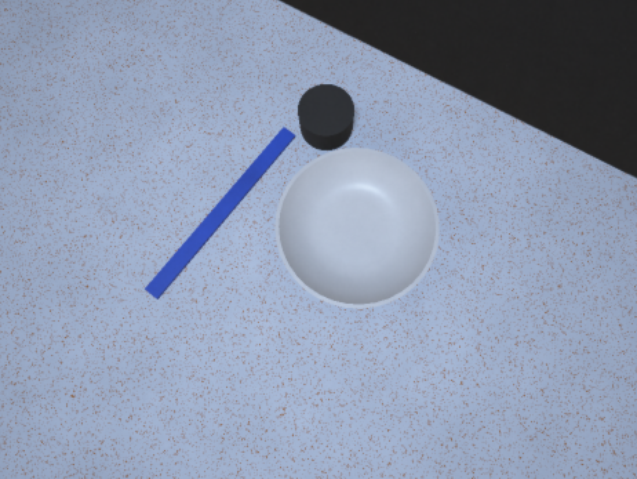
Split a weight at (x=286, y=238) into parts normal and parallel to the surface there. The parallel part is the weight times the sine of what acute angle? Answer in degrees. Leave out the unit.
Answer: 49
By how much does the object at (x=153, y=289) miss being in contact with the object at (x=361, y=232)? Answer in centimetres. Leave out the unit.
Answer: 3.6
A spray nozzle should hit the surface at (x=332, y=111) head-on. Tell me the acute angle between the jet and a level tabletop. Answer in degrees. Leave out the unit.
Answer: 90
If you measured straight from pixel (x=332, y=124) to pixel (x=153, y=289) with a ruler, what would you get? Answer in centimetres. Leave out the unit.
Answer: 19.5
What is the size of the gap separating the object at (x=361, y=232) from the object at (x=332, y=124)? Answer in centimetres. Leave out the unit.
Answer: 1.1
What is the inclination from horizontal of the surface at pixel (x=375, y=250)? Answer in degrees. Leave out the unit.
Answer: 0
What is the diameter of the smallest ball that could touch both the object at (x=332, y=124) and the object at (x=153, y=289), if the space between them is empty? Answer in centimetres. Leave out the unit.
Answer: 0.6
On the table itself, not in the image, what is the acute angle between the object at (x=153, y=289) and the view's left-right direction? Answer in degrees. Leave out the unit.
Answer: 52
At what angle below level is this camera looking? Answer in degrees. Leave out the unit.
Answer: 79
